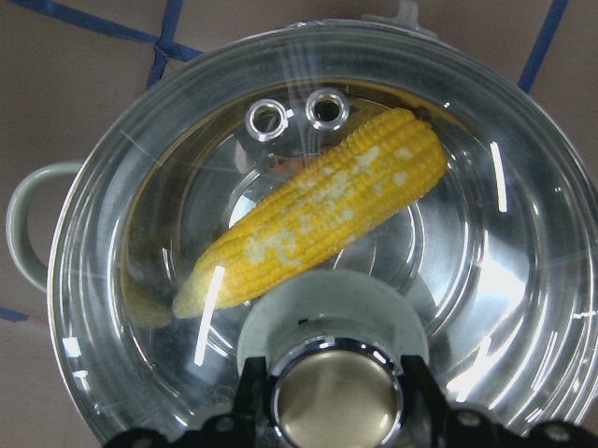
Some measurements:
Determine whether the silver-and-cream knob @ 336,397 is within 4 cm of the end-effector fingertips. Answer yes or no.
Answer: Yes
